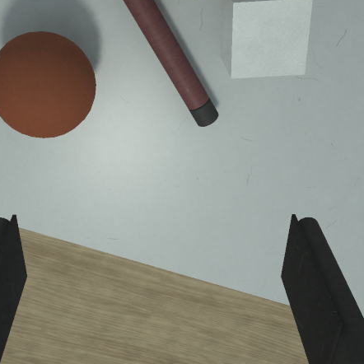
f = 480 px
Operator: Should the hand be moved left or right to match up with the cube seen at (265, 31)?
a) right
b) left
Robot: a) right
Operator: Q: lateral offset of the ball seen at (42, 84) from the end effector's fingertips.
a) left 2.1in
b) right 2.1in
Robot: a) left 2.1in
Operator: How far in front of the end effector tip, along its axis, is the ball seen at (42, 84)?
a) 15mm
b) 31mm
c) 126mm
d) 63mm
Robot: c) 126mm
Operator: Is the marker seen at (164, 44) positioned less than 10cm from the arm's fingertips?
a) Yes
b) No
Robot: b) No
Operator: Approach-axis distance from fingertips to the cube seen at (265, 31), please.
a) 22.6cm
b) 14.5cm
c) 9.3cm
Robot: b) 14.5cm
